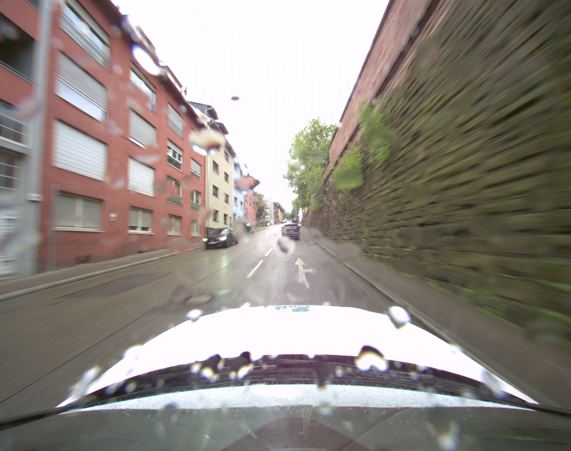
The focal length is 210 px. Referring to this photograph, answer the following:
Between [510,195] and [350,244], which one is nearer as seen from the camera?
[510,195]

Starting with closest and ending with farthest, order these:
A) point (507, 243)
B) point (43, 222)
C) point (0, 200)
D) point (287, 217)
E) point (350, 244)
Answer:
1. point (507, 243)
2. point (0, 200)
3. point (43, 222)
4. point (350, 244)
5. point (287, 217)

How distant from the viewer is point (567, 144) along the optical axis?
2.72 m

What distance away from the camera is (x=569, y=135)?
2.72 meters

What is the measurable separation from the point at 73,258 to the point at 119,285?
485 cm

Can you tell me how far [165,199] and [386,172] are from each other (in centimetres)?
1413

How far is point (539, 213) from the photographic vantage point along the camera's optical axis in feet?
9.46

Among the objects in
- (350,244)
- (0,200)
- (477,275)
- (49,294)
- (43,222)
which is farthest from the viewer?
(350,244)

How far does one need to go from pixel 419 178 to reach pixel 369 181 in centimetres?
434

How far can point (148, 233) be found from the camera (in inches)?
520

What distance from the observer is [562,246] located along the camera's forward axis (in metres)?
2.61

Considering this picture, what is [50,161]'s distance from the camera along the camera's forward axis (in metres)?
7.90

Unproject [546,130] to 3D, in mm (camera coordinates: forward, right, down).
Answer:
(2943, 3541, -1271)

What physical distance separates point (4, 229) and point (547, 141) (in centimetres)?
1308

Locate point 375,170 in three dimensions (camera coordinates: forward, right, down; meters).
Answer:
(9.67, 3.88, -2.41)

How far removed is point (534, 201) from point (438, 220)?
2.04 meters

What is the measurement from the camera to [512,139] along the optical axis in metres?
3.39

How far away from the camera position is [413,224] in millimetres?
5990

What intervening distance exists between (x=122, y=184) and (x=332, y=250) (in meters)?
11.7

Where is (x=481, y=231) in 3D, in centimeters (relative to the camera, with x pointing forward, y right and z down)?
(366, 328, 12)

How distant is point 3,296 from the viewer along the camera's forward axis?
16.9 ft

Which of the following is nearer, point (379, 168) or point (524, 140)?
point (524, 140)

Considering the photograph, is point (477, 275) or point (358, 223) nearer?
point (477, 275)
